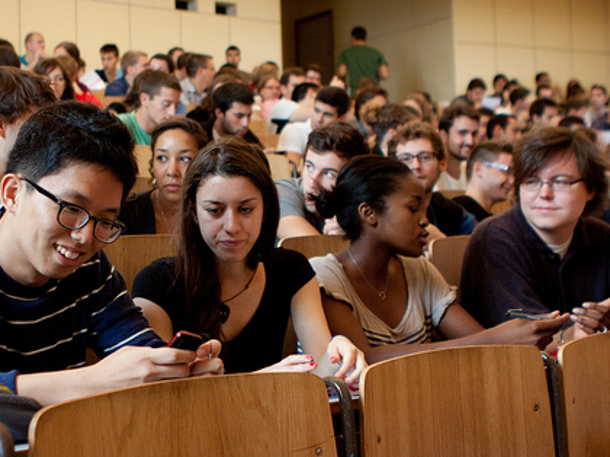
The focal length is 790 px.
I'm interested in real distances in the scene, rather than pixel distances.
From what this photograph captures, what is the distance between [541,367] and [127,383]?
2.64 feet

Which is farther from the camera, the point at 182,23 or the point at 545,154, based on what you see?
the point at 182,23

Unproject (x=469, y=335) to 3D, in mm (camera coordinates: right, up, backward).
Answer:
(434, -285, -2126)

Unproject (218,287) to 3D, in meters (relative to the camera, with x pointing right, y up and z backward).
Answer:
(-0.21, -0.15, -1.94)

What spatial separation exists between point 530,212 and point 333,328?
31.6 inches

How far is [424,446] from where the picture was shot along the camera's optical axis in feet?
4.47

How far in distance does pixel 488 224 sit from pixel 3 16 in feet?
23.6

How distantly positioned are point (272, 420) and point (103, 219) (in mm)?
450

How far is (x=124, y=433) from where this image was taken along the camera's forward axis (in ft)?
3.43

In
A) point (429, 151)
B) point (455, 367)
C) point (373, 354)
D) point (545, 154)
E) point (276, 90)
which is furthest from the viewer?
point (276, 90)

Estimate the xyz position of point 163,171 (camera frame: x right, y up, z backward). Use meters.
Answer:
(-0.52, 0.21, -2.86)

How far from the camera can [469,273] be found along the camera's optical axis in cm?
249

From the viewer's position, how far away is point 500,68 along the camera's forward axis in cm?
1121

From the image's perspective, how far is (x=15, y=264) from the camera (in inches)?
54.5

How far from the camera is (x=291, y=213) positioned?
3.17 metres

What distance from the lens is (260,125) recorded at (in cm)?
617

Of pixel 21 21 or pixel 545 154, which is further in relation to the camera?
pixel 21 21

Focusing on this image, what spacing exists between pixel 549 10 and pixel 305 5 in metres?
3.72

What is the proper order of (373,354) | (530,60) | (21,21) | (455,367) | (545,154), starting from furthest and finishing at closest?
(530,60)
(21,21)
(545,154)
(373,354)
(455,367)

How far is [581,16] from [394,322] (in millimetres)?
11064

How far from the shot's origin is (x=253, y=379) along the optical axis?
1.18 m

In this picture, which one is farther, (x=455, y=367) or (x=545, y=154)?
(x=545, y=154)

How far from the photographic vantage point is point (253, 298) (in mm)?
1989
